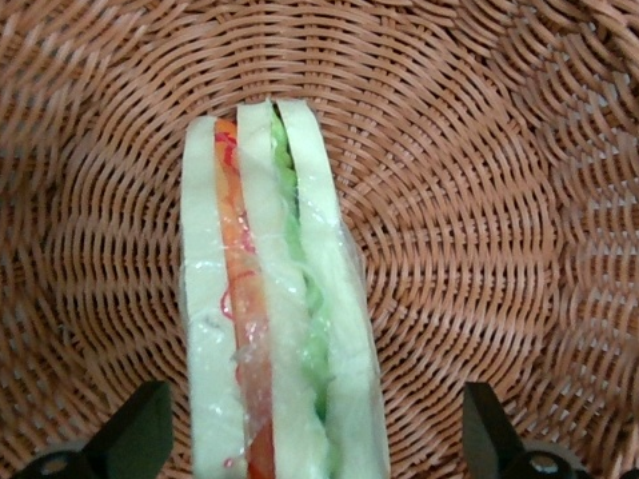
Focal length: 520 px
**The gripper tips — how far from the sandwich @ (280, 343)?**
37mm, roughly.

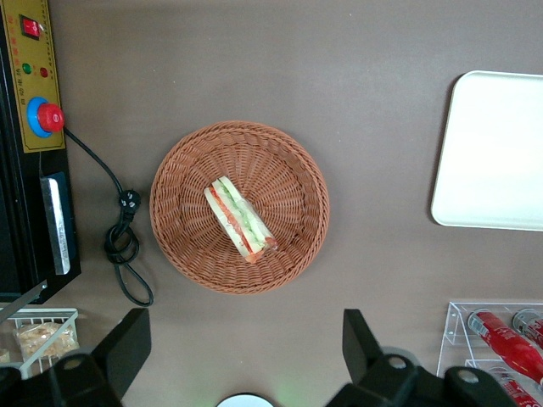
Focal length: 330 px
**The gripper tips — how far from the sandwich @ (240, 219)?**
345mm, roughly.

